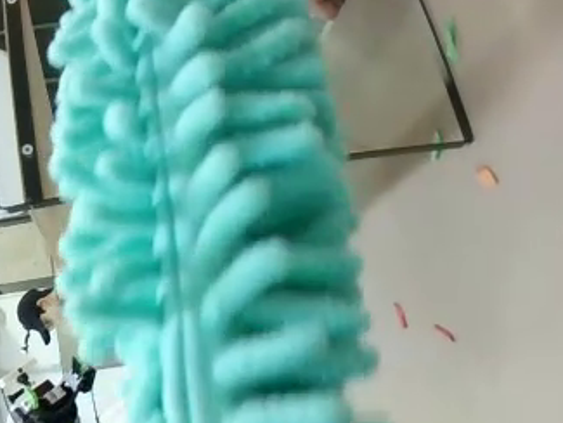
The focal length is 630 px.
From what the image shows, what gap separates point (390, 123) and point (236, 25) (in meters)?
0.502

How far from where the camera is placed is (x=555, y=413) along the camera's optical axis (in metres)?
0.409

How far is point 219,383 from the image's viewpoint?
3.99 inches

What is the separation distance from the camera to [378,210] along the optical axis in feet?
2.175

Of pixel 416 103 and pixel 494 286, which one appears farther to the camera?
pixel 416 103

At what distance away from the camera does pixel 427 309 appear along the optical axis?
58.8 centimetres

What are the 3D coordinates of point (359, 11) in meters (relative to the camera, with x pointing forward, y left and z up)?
(0.629, -0.085, 0.210)

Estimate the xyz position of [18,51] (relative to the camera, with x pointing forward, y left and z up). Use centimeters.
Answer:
(41.0, 18.6, 11.9)

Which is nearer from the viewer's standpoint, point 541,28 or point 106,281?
point 106,281

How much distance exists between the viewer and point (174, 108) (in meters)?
0.117

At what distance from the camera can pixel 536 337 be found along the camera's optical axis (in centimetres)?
42.9

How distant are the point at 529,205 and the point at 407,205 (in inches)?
7.25

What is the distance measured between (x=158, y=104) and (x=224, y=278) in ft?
0.122

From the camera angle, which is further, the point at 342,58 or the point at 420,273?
the point at 342,58

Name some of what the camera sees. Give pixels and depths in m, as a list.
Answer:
- duster [198,238]: 0.109 m

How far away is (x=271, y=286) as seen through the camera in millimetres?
108

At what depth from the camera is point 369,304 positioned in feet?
2.351

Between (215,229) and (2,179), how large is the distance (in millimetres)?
332
